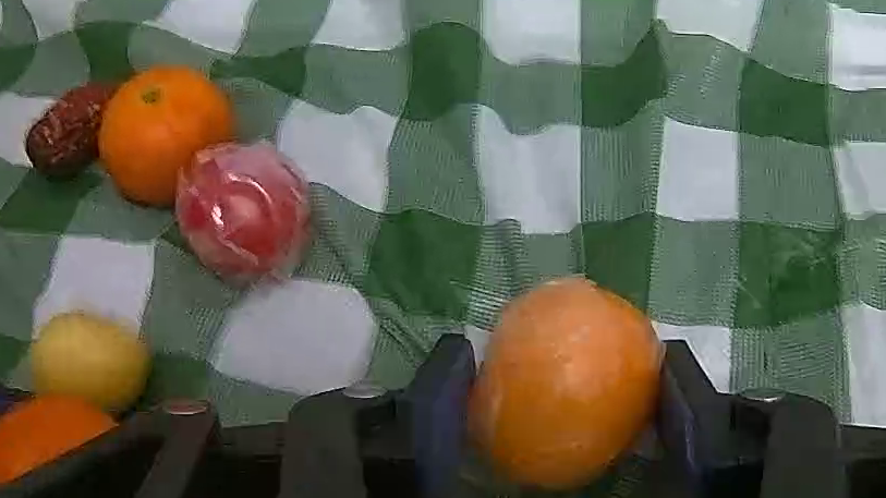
If the yellow fruit at (90, 359) and the orange at (562, 392) traded places in a tray, with the orange at (562, 392) moving to where the yellow fruit at (90, 359) is, which way in the image would the orange at (562, 392) move, right or left? left
A list of the two items meant to run from right to left was accidentally written left to right. Which item heads that mistaken list, the orange at (562, 392) or the yellow fruit at (90, 359)? the yellow fruit
